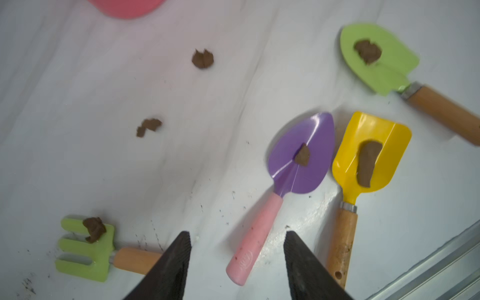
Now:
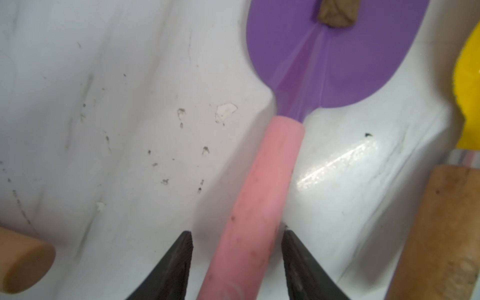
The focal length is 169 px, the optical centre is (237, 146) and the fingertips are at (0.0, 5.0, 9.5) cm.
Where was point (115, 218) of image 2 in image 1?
[204, 243]
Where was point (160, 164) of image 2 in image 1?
[225, 215]
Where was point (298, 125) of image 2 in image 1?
[280, 198]
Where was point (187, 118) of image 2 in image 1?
[236, 195]
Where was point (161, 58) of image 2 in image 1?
[224, 171]
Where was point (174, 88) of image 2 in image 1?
[230, 183]
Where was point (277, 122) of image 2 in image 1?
[273, 195]
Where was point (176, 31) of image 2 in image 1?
[231, 161]
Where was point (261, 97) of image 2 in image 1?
[268, 183]
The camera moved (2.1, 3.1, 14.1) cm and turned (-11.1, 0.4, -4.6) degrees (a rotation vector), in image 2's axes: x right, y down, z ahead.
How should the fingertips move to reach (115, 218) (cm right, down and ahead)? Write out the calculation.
Match in image 1: (204, 243)
Lens distortion: small
Without the rotation = (204, 243) rotated by (11.1, -0.4, 4.6) degrees = (200, 201)
Shift in x = 200 − 115 = 85 px
Pixels from centre = 200 − 237 = -37 px
Depth = (focal length × move right − pixels from centre × move ahead) / shift = (169 × 2.1 − (-37) × 14.1) / 85 = (354.9 − (-521.7)) / 85 = 876.6 / 85 = 10.3 cm
Right of the camera ≈ -7.5 cm
Down from the camera ≈ 4.1 cm
Offset = (right, down, depth) − fingertips = (-7.5, 4.1, 10.3) − (0.0, 5.0, 9.5) = (-7.5, -0.9, 0.8) cm
Is that point where the fingertips would close? no
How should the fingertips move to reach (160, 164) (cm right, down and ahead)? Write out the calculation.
Match in image 1: (225, 215)
Lens distortion: small
Without the rotation = (225, 215) rotated by (11.1, -0.4, 4.6) degrees = (221, 178)
Shift in x = 221 − 160 = 61 px
Pixels from centre = 221 − 237 = -16 px
Depth = (focal length × move right − pixels from centre × move ahead) / shift = (169 × 2.1 − (-16) × 14.1) / 61 = (354.9 − (-225.6)) / 61 = 580.5 / 61 = 9.5 cm
Right of the camera = (x − centre x) × depth / focal length = (160 − 237) × 9.5 / 169 = -4.3 cm
Down from the camera = (y − centre y) × depth / focal length = (164 − 146) × 9.5 / 169 = 1.0 cm
Offset = (right, down, depth) − fingertips = (-4.3, 1.0, 9.5) − (0.0, 5.0, 9.5) = (-4.3, -4.0, 0.0) cm
Is that point where the fingertips would close? no
